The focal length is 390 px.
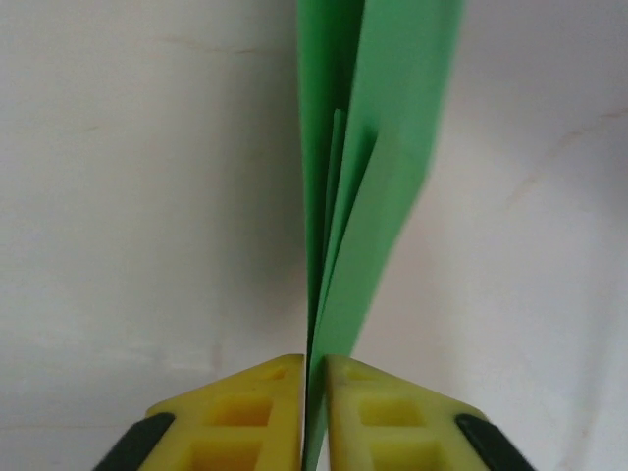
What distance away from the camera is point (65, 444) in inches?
5.00

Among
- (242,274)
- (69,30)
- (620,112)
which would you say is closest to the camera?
(69,30)

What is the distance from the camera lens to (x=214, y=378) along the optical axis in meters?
0.14

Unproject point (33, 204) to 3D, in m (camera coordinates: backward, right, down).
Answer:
(-0.113, -0.082, -0.009)

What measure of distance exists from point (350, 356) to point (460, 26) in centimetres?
14.8

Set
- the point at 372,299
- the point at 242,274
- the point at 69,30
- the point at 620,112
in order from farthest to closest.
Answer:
the point at 620,112, the point at 372,299, the point at 242,274, the point at 69,30

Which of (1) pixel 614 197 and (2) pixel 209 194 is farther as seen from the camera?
(1) pixel 614 197

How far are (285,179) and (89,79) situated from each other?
0.07 m

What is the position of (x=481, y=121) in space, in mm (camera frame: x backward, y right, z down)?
(-173, 77, -52)

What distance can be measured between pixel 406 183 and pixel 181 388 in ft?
0.39

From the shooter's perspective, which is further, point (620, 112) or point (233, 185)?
point (620, 112)

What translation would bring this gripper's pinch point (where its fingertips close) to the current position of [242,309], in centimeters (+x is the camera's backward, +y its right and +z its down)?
(-5.0, -2.7, -0.6)

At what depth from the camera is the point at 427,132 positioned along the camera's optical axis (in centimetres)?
16.2

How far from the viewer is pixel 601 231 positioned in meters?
0.22

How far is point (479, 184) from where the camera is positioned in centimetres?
17.9

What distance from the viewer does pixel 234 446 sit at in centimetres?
5.9

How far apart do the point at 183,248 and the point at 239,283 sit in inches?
0.93

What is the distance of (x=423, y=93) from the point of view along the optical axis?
0.16 m

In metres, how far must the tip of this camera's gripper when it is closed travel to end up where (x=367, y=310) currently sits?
0.07

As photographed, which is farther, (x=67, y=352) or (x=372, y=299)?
(x=372, y=299)

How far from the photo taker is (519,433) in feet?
0.73

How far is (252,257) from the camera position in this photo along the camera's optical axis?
0.14 m

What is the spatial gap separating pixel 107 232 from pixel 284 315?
2.73 inches

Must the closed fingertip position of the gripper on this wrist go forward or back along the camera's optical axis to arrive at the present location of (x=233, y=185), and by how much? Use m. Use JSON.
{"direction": "forward", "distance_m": 0.041}

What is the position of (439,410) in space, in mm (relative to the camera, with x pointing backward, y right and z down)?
(-66, 22, 30)

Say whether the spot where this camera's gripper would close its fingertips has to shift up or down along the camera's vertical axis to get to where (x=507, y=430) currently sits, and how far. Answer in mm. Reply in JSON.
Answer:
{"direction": "down", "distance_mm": 77}

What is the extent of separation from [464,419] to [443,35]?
0.15 metres
